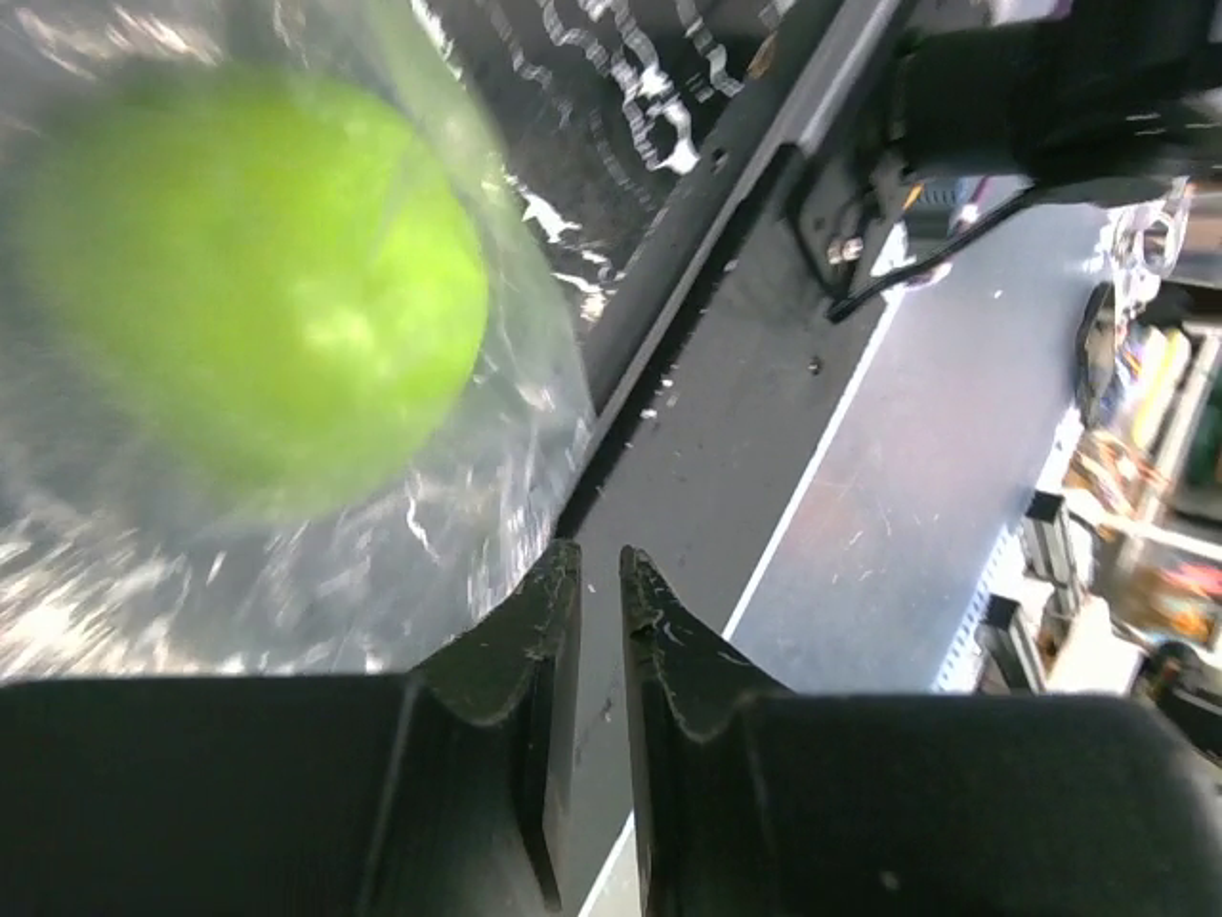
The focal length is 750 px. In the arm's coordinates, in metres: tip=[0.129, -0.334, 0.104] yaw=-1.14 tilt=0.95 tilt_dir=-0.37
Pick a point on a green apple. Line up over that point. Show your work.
Green apple: at (249, 243)
Spot straight below the gripper: (378, 469)
Offset right in the image ≈ -0.032 m
Offset up in the image ≈ 0.061 m
Image right, in the arm's axes = (cos(yaw), sin(yaw)) = (cos(-1.14), sin(-1.14)) = (0.418, -0.909)
Image up, in the arm's axes = (-sin(yaw), cos(yaw)) = (0.909, 0.418)
Move = offset right × image right + offset up × image up = -0.032 × (0.418, -0.909) + 0.061 × (0.909, 0.418) = (0.042, 0.055) m
Target = tip + move = (0.129, -0.334) + (0.042, 0.055) = (0.171, -0.279) m
Length of the move = √(0.042² + 0.055²) = 0.069 m
Lined up before moving (within 0.02 m)? 0.069 ≥ 0.02, so no
